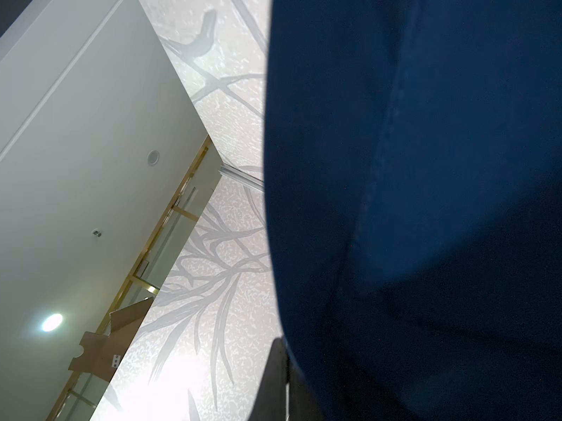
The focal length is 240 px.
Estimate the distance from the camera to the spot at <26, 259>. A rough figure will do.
1.4 m.

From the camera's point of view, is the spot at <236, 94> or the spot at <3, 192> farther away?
The spot at <3, 192>.

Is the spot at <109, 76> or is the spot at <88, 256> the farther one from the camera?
The spot at <88, 256>.

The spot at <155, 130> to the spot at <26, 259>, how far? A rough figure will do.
1.1 m.

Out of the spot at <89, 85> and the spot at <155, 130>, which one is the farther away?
The spot at <155, 130>.

